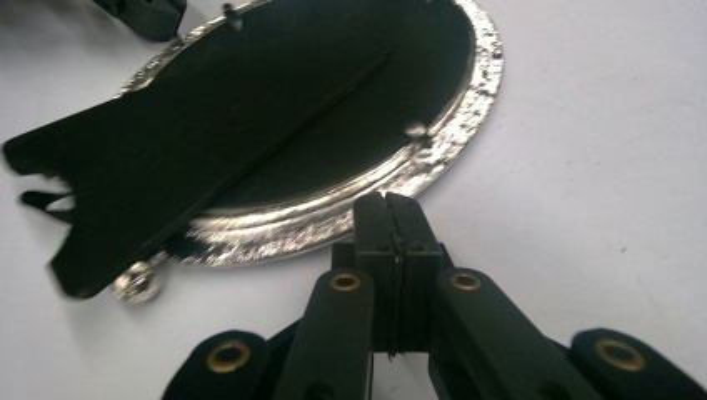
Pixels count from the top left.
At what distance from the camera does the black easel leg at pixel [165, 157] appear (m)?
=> 0.118 meters
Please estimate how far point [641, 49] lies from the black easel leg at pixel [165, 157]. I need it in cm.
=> 19.8 centimeters
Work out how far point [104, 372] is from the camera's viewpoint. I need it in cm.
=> 9.8 centimeters
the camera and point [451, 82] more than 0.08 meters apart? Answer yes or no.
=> Yes
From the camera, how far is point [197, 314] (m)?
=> 0.106 meters
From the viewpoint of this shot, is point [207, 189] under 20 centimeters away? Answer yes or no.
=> Yes
